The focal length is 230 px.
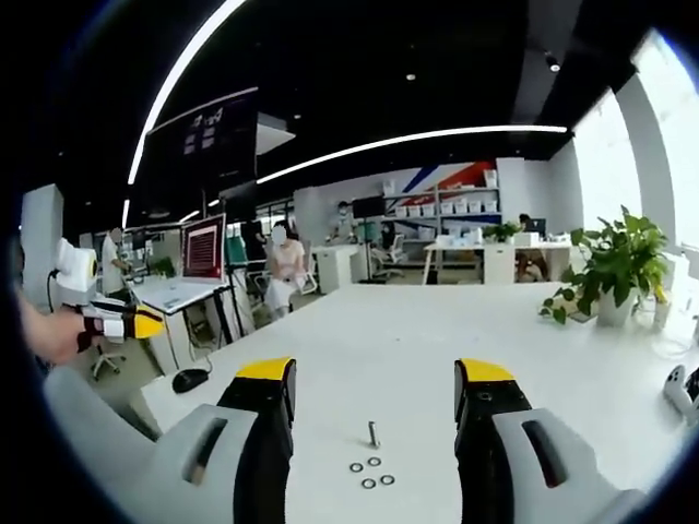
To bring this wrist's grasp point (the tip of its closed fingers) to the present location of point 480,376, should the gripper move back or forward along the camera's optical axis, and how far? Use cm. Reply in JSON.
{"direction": "back", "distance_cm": 4.6}

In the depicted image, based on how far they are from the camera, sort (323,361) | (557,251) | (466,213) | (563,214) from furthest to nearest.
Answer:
(466,213) → (563,214) → (557,251) → (323,361)

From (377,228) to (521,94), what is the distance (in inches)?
141.15

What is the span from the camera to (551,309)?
535mm

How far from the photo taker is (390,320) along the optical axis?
0.768m

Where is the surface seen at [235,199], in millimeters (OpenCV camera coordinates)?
(-1189, -534, 1745)

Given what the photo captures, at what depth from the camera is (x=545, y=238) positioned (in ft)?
9.177

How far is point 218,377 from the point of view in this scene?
42.6 centimetres

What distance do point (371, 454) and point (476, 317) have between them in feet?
1.921

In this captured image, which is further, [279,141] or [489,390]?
[279,141]

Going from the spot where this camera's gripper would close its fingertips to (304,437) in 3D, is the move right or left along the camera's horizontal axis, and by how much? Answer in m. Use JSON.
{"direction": "left", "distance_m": 0.118}

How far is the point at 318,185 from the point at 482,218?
467.4 centimetres

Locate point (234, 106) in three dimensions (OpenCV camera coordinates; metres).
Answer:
(-0.479, -0.542, 0.575)

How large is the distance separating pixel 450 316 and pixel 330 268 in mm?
3168

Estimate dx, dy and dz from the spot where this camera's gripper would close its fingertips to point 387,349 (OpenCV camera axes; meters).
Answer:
(0.034, 0.180, 0.441)

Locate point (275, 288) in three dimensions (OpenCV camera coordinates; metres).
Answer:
(-0.952, 0.296, 2.193)

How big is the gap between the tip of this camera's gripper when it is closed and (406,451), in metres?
0.257

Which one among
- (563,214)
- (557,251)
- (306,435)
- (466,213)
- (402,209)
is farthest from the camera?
(402,209)

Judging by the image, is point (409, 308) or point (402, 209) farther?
point (402, 209)

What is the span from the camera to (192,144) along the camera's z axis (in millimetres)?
574

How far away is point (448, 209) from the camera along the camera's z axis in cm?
518.8

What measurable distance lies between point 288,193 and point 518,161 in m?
6.432

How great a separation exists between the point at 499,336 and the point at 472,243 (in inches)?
109.69

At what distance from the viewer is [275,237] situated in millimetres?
2397

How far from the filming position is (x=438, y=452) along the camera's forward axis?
0.233 meters

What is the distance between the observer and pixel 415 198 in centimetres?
561.1
